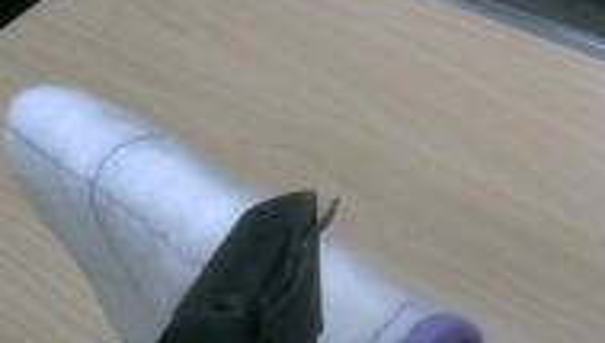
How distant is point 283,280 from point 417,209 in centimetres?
30.8

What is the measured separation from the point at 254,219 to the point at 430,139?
1.072 feet

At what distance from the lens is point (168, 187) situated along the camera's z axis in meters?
0.16

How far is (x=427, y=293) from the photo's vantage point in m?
0.35

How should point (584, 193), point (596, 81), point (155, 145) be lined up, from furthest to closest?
1. point (596, 81)
2. point (584, 193)
3. point (155, 145)

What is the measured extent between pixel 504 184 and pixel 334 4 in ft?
0.65

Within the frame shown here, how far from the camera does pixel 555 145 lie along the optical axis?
385 mm

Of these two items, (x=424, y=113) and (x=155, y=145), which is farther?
(x=424, y=113)

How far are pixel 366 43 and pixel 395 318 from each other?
362 mm

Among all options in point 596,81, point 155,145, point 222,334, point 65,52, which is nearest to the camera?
point 222,334

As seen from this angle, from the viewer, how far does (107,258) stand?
189 millimetres

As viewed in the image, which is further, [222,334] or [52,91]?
[52,91]

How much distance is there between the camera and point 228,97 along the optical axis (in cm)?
46.7

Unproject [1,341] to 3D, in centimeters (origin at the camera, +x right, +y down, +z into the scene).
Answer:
(-15.5, 9.0, 39.4)

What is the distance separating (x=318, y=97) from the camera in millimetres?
450

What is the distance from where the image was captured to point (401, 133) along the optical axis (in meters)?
0.42

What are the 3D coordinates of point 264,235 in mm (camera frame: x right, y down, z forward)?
(-4, 8, 88)

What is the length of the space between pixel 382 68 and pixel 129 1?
213 mm

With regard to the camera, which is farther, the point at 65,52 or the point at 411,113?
the point at 65,52

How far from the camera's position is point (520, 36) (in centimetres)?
44.4

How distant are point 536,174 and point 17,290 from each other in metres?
0.29

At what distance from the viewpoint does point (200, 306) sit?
0.237 ft

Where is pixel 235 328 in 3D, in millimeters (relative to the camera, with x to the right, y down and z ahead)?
(-6, 15, 69)
